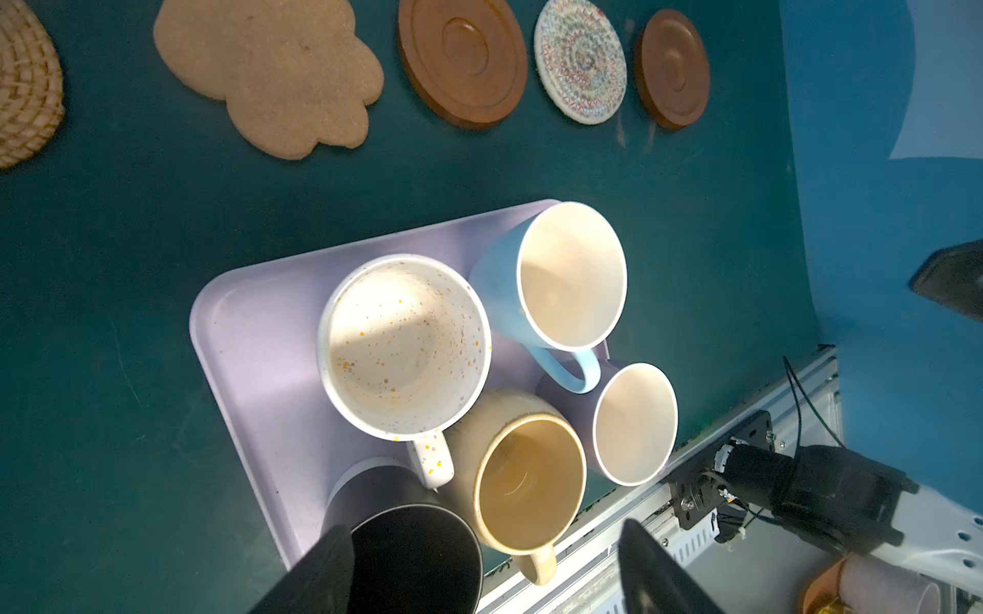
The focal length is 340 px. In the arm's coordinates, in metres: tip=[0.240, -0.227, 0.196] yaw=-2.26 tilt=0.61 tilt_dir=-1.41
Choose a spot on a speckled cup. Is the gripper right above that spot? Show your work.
Speckled cup: at (404, 333)
Going straight down, the gripper lands at: (408, 442)
Gap right in the image ≈ 0.017 m
Gap up in the image ≈ 0.050 m
Image right, in the arm's axes = (cos(yaw), sin(yaw)) = (cos(-2.26), sin(-2.26)) = (-0.636, -0.772)
Image up, in the arm's axes = (-sin(yaw), cos(yaw)) = (0.772, -0.636)
Move = gap right × image right + gap up × image up = 0.017 × (-0.636, -0.772) + 0.050 × (0.772, -0.636) = (0.028, -0.045) m
Goal = tip + move = (0.240, -0.227) + (0.028, -0.045) = (0.268, -0.272) m
Length of the move = √(0.028² + (-0.045)²) = 0.053 m
Lined up (within 0.02 m)? 0.053 ≥ 0.02, so no
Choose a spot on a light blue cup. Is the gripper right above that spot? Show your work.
Light blue cup: at (548, 280)
Going straight down, the gripper lands at: (408, 442)
Gap right in the image ≈ 0.124 m
Gap up in the image ≈ 0.089 m
Image right, in the arm's axes = (cos(yaw), sin(yaw)) = (cos(-2.26), sin(-2.26)) = (-0.636, -0.772)
Image up, in the arm's axes = (-sin(yaw), cos(yaw)) = (0.772, -0.636)
Move = gap right × image right + gap up × image up = 0.124 × (-0.636, -0.772) + 0.089 × (0.772, -0.636) = (-0.010, -0.152) m
Goal = tip + move = (0.240, -0.227) + (-0.010, -0.152) = (0.230, -0.379) m
Length of the move = √((-0.010)² + (-0.152)²) = 0.152 m
Lined up (within 0.02 m)? 0.152 ≥ 0.02, so no
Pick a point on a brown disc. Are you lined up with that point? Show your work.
Brown disc: at (462, 45)
Going straight down, the gripper lands at: (408, 442)
Gap right in the image ≈ 0.064 m
Gap up in the image ≈ 0.262 m
Image right, in the arm's axes = (cos(yaw), sin(yaw)) = (cos(-2.26), sin(-2.26)) = (-0.636, -0.772)
Image up, in the arm's axes = (-sin(yaw), cos(yaw)) = (0.772, -0.636)
Move = gap right × image right + gap up × image up = 0.064 × (-0.636, -0.772) + 0.262 × (0.772, -0.636) = (0.162, -0.216) m
Goal = tip + move = (0.240, -0.227) + (0.162, -0.216) = (0.402, -0.443) m
Length of the move = √(0.162² + (-0.216)²) = 0.270 m
Lined up (within 0.02 m)? 0.270 ≥ 0.02, so no
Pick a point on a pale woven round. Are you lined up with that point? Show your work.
Pale woven round: at (581, 69)
Going straight down, the gripper lands at: (408, 442)
Gap right in the image ≈ 0.182 m
Gap up in the image ≈ 0.278 m
Image right, in the arm's axes = (cos(yaw), sin(yaw)) = (cos(-2.26), sin(-2.26)) = (-0.636, -0.772)
Image up, in the arm's axes = (-sin(yaw), cos(yaw)) = (0.772, -0.636)
Move = gap right × image right + gap up × image up = 0.182 × (-0.636, -0.772) + 0.278 × (0.772, -0.636) = (0.099, -0.317) m
Goal = tip + move = (0.240, -0.227) + (0.099, -0.317) = (0.339, -0.544) m
Length of the move = √(0.099² + (-0.317)²) = 0.332 m
Lined up (within 0.02 m)? 0.332 ≥ 0.02, so no
